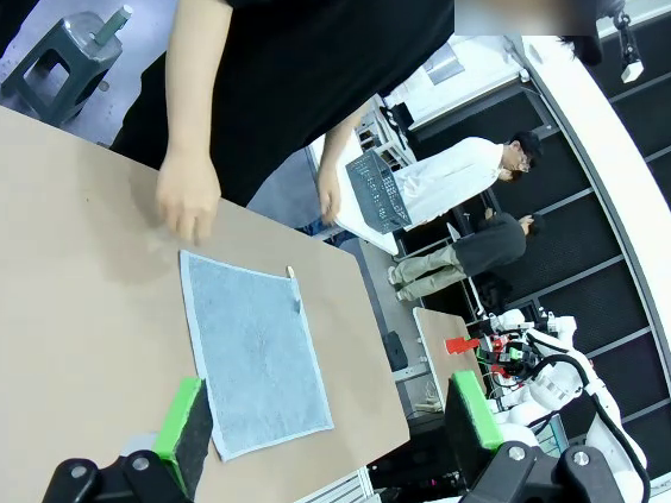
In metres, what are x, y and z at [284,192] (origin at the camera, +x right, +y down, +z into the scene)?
(-0.361, -0.427, 3.059)

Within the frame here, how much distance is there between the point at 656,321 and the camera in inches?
117.64

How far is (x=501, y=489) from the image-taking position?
0.084m

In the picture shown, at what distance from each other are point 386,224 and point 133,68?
161.6 centimetres

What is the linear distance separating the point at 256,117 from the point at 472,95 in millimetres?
3991

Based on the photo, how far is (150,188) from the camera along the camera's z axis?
66.1 cm

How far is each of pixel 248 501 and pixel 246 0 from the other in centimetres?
72.7

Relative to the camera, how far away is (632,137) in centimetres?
332.6

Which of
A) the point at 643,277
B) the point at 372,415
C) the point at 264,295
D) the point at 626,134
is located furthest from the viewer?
the point at 626,134

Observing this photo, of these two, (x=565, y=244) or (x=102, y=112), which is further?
(x=565, y=244)

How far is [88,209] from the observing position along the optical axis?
20.89 inches

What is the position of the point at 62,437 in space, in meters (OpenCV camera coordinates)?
(-0.295, 0.198, 0.369)

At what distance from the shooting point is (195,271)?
685mm

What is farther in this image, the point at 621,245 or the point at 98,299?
the point at 621,245

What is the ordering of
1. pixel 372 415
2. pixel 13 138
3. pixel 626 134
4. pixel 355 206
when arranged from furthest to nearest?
1. pixel 626 134
2. pixel 355 206
3. pixel 372 415
4. pixel 13 138

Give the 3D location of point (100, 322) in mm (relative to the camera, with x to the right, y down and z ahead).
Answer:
(-295, 88, 483)

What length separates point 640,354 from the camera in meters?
3.062

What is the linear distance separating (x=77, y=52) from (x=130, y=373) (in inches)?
50.22

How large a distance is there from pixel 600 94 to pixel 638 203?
115.9 centimetres

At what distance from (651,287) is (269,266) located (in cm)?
360.3

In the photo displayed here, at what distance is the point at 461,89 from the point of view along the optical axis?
4183 millimetres

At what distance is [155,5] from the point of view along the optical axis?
2.427m

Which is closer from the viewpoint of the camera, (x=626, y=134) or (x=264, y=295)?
(x=264, y=295)
